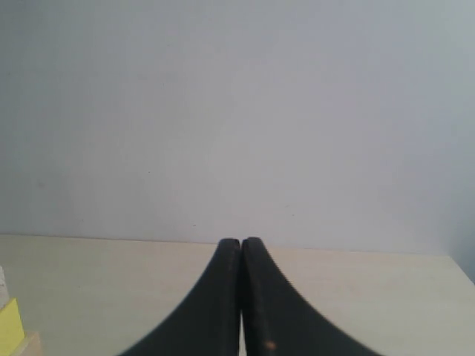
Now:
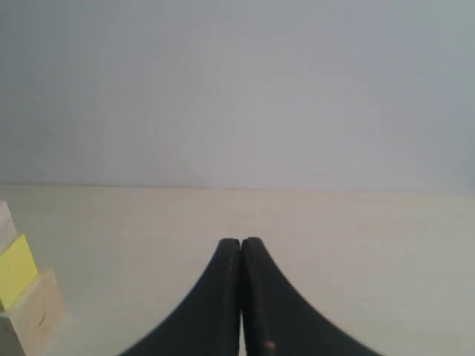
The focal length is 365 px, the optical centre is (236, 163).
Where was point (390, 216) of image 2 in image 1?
[365, 276]
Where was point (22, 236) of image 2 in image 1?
[14, 300]
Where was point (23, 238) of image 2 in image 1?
[14, 302]
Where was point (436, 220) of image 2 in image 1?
[408, 281]
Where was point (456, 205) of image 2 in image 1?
[427, 266]
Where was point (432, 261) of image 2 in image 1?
[403, 323]
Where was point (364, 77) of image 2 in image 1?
[339, 145]
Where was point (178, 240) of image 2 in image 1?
[161, 298]
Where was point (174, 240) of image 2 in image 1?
[158, 298]
